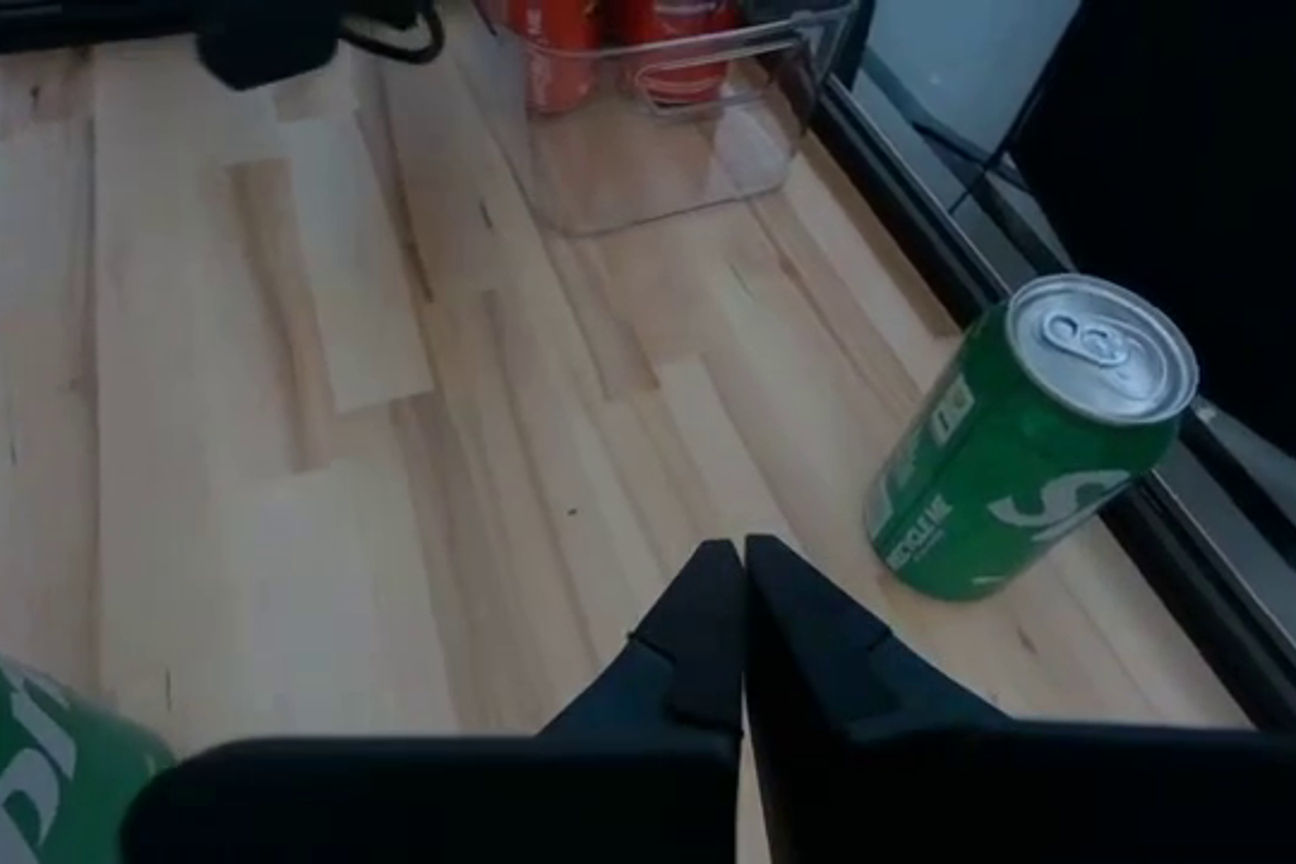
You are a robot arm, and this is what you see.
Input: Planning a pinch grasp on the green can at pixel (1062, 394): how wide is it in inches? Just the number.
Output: 2.4
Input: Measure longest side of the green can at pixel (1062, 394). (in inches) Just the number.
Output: 4.9
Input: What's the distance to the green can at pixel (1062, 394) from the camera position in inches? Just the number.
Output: 8.2
